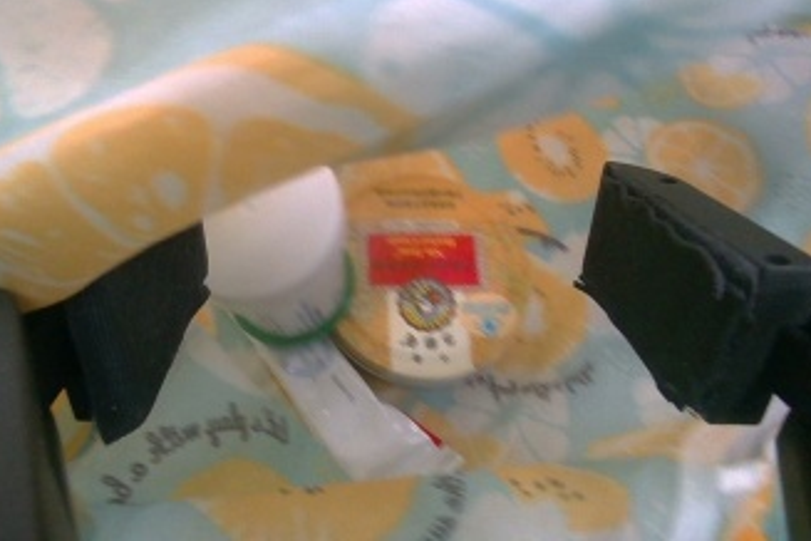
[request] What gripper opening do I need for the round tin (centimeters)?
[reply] 5.6
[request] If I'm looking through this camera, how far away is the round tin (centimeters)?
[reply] 17.7
